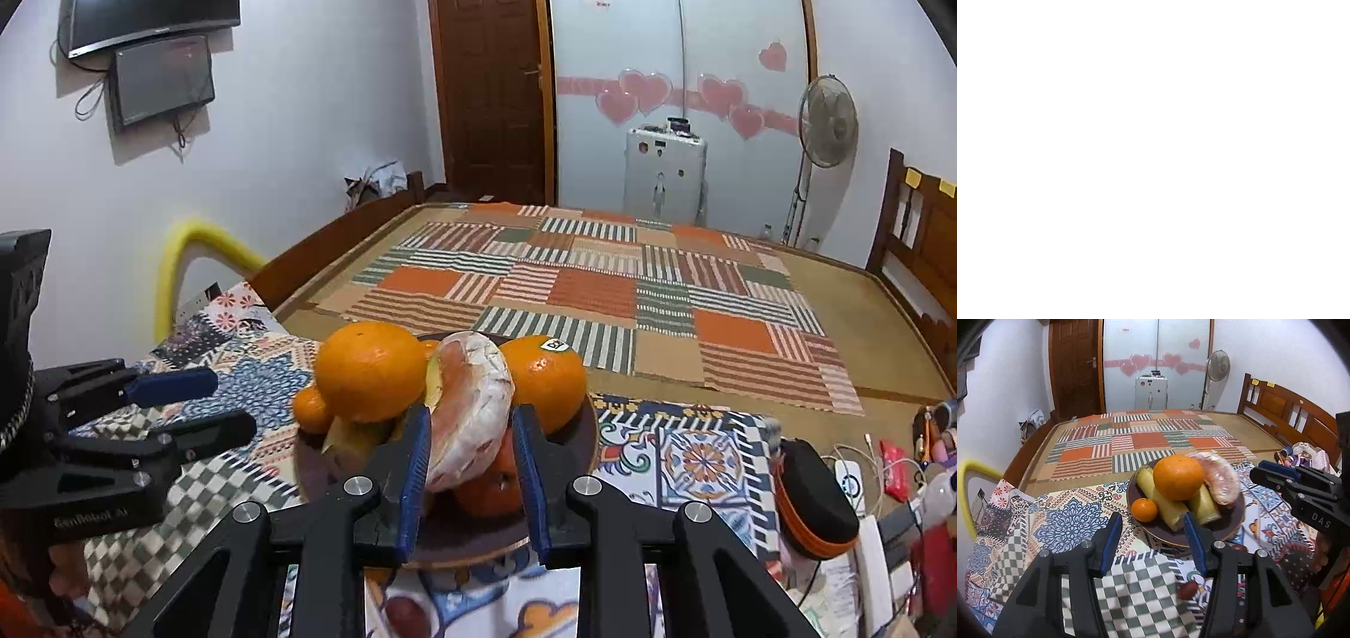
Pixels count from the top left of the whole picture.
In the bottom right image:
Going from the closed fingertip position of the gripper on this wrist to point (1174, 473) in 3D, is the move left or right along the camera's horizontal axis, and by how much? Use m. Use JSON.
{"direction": "right", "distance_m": 0.023}

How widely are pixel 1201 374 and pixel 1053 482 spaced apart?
224.0cm

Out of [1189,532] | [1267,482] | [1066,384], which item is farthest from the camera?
[1066,384]

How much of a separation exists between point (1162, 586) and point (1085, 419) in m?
1.208

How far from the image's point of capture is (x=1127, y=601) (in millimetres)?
128

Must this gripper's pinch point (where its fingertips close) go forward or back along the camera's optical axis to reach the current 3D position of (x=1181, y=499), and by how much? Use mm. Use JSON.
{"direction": "forward", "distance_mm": 47}

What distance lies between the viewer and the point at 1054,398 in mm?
1897

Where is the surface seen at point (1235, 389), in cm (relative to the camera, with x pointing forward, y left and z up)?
(141.2, -98.6, 107.1)

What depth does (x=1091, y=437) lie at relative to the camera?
80.6cm

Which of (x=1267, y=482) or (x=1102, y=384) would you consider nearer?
(x=1267, y=482)

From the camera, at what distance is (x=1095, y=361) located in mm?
1722

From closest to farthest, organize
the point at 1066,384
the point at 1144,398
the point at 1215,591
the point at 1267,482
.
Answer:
1. the point at 1215,591
2. the point at 1267,482
3. the point at 1144,398
4. the point at 1066,384

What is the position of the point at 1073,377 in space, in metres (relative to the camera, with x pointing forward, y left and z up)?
(1.794, 1.299, 1.625)

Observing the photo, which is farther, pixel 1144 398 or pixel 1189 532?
pixel 1144 398

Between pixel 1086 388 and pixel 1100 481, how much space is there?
2.251 m

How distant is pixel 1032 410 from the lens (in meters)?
1.389

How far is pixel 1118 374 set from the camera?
156.7cm

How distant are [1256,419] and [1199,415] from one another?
27.11 inches

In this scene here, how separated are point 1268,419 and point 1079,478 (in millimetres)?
1606

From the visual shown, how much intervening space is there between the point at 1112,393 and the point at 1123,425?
1.140 meters

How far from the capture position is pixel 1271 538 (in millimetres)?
182

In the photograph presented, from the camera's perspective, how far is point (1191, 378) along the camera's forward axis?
176.9cm

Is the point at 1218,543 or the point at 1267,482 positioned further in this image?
the point at 1267,482

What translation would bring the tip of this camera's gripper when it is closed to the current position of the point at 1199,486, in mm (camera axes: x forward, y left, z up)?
(41, -53, 25)

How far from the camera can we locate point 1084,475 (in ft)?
1.843

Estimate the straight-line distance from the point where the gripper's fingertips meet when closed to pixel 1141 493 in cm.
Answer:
11.3

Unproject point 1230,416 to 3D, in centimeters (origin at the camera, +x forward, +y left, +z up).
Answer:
(131.7, -79.3, 62.8)
